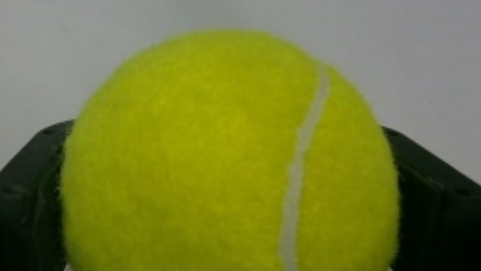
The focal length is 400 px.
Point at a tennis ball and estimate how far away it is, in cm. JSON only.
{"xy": [229, 189], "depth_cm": 5.5}
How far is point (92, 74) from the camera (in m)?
0.215
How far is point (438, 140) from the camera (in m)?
0.219
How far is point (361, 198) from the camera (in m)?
0.061
